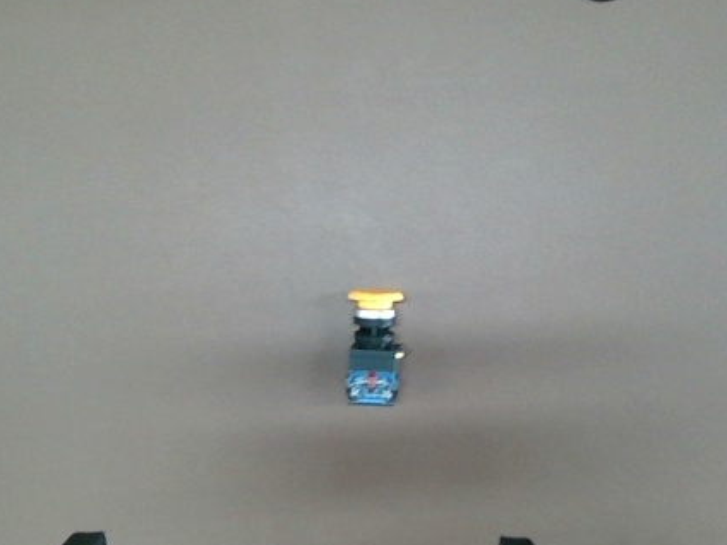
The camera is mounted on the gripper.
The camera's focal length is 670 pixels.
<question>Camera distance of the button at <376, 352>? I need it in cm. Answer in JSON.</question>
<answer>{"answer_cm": 46.1}</answer>
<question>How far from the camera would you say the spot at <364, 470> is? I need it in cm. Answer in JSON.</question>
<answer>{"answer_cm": 48.8}</answer>
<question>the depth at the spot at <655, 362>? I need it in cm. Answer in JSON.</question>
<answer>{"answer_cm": 47.8}</answer>
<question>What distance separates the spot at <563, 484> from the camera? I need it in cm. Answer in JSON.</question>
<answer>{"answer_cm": 48.1}</answer>
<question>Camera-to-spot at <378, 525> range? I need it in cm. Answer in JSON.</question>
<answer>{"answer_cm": 48.7}</answer>
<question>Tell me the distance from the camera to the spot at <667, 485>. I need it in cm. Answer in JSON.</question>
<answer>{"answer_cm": 47.8}</answer>
